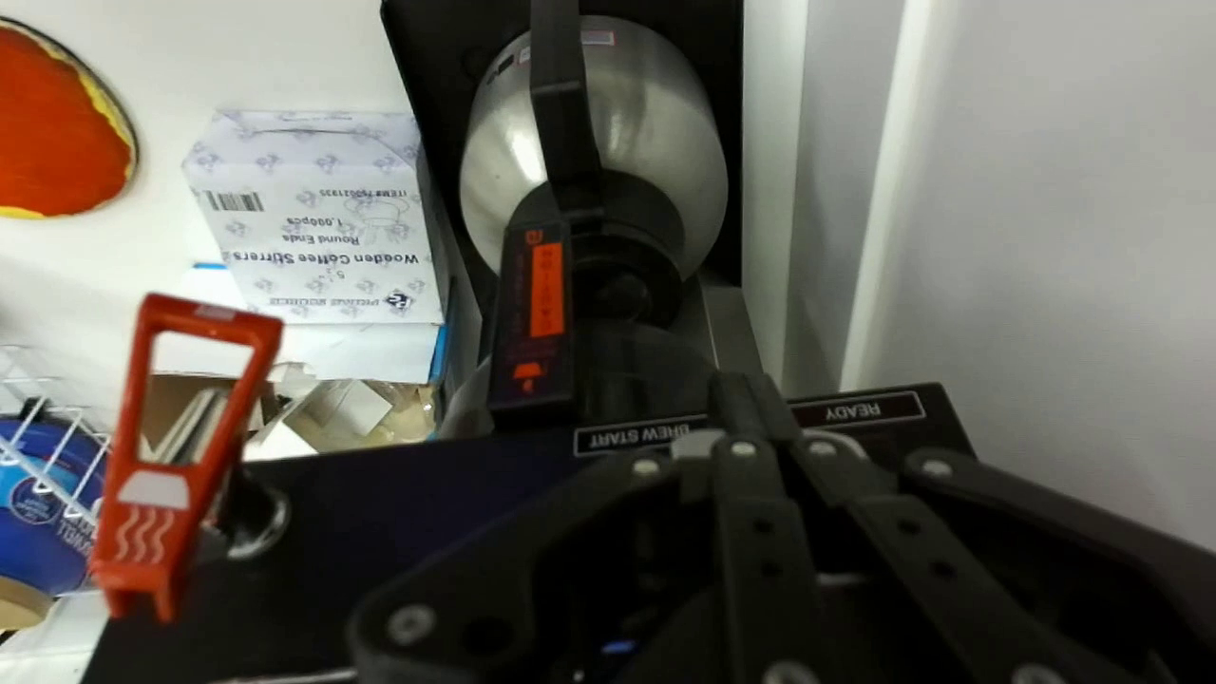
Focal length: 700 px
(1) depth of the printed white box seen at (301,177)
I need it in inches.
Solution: About 17.5 inches.
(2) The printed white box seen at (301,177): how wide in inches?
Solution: 5.6 inches, roughly.
